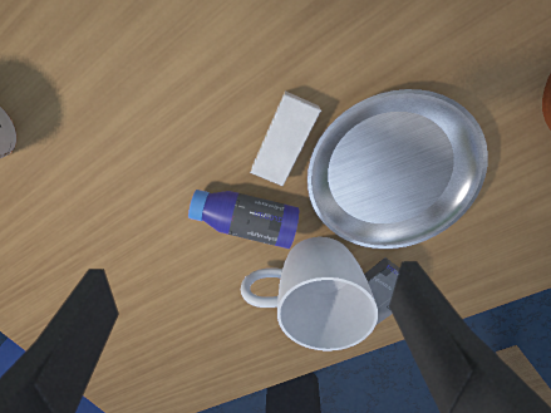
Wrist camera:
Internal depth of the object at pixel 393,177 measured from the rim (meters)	0.015m
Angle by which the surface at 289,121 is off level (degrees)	0 degrees
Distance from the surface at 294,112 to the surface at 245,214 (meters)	0.103m
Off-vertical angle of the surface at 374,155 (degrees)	90 degrees
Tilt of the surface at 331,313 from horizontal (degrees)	84 degrees
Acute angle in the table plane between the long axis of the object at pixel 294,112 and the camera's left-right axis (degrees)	66 degrees
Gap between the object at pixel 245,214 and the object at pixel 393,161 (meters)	0.014m
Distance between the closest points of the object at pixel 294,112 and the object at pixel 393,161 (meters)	0.011m
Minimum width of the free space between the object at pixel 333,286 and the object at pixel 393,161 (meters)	0.011m
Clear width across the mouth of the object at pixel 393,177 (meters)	0.150m
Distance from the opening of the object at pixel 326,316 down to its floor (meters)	0.066m
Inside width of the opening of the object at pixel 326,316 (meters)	0.086m
